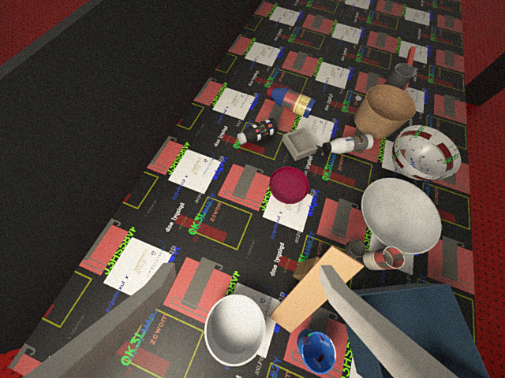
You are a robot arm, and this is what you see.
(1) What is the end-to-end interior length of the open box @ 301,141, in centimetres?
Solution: 6.2
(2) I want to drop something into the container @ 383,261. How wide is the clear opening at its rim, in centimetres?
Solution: 4.0
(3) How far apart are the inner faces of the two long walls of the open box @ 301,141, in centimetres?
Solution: 5.0
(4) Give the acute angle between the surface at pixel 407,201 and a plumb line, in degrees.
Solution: 59
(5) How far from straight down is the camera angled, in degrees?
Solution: 24
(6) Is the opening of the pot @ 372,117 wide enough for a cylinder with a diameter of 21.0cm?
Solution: nope
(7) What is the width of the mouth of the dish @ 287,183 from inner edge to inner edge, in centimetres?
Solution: 10.0
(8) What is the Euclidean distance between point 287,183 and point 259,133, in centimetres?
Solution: 15.8
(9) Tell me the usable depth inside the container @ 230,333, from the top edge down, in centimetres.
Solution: 4.8
